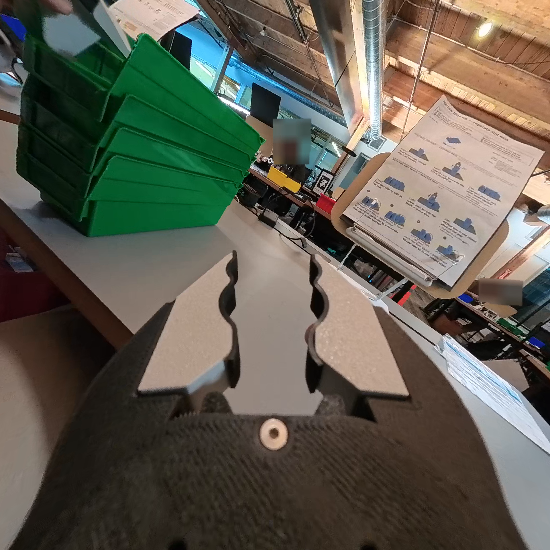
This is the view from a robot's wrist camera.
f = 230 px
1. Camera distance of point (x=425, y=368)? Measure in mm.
68
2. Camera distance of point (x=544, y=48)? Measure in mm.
2698
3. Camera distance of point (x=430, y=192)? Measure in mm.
532
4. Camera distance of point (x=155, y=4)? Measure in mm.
904
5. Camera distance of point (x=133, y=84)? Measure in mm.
196
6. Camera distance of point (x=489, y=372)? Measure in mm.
694
